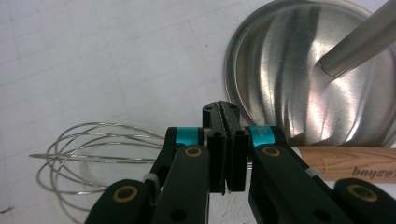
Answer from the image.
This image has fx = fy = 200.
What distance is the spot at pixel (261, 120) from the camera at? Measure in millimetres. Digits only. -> 147
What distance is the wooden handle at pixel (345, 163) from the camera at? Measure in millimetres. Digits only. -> 121
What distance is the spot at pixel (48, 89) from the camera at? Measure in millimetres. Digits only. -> 160
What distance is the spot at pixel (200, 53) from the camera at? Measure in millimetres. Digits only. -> 165
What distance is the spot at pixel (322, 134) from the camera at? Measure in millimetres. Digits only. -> 143
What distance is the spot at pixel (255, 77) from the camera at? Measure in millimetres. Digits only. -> 155
